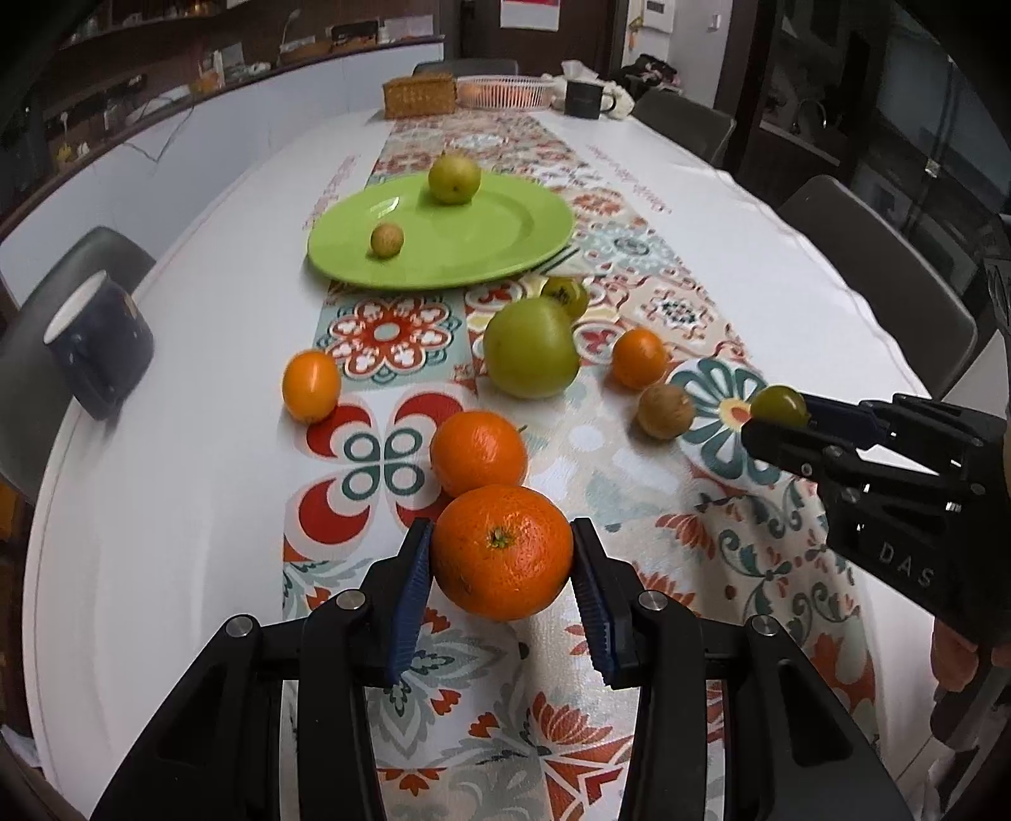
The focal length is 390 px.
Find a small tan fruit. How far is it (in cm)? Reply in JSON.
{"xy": [386, 239], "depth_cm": 25.2}
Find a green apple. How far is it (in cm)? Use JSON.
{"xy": [530, 347], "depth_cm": 16.8}
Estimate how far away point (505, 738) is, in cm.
11.3
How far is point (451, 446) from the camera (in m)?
0.14
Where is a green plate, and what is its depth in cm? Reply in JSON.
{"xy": [505, 234], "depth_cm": 28.9}
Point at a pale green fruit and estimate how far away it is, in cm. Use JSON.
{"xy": [453, 178], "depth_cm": 29.3}
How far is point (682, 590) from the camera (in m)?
0.15
